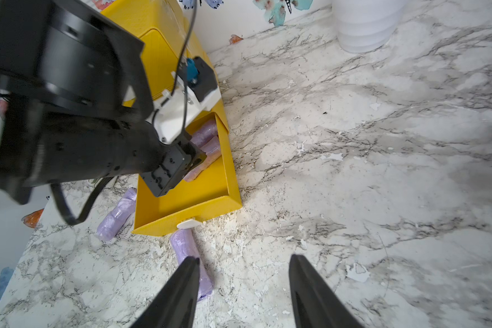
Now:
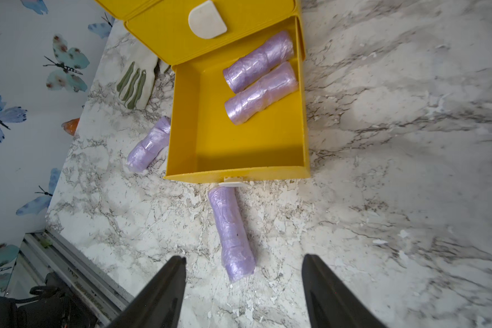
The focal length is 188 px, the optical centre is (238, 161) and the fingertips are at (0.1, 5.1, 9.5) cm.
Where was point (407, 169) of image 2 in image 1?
[294, 186]
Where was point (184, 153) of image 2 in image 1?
[149, 212]
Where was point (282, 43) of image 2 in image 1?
[212, 126]
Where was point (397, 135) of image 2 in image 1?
[285, 168]
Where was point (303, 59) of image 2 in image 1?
[227, 133]
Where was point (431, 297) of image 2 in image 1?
[322, 264]
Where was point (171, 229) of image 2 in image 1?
[139, 285]
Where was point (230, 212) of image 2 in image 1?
[188, 247]
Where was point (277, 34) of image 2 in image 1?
[207, 121]
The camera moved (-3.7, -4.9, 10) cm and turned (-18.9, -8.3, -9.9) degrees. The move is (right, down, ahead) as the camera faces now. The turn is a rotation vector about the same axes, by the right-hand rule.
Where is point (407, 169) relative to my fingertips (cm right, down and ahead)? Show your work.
Match in image 1: (294, 186)
Lens distortion: small
Corrected for the turn = (294, 186) rotated by (18.9, 8.3, 9.9) degrees = (325, 136)
Parallax in x = 325 - 407 = -82 px
Pixels from centre = 325 - 238 = 87 px
Depth = (focal length × move right - pixels from centre × move ahead) / parallax = (188 × (-3.7) - 87 × 10) / (-82) = (-695.6 - 870) / (-82) = -1565.6 / (-82) = 19.1 cm
Right of the camera = (x - centre x) × depth / focal length = (407 - 238) × 19.1 / 188 = 17.2 cm
Down from the camera = (y - centre y) × depth / focal length = (169 - 161) × 19.1 / 188 = 0.8 cm
Offset = (right, down, depth) - fingertips = (17.2, 0.8, 19.1) - (0.1, 5.1, 9.5) = (17.1, -4.3, 9.6) cm
Between the fingers? no
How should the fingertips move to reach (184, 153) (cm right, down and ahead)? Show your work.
Match in image 1: (149, 212)
Lens distortion: small, but non-square pixels can throw off triangulation
Estimated depth ≈ 28.7 cm
Right of the camera ≈ -8.3 cm
Down from the camera ≈ -1.0 cm
Offset = (right, down, depth) - fingertips = (-8.3, -1.0, 28.7) - (0.1, 5.1, 9.5) = (-8.4, -6.1, 19.2) cm
Between the fingers? no
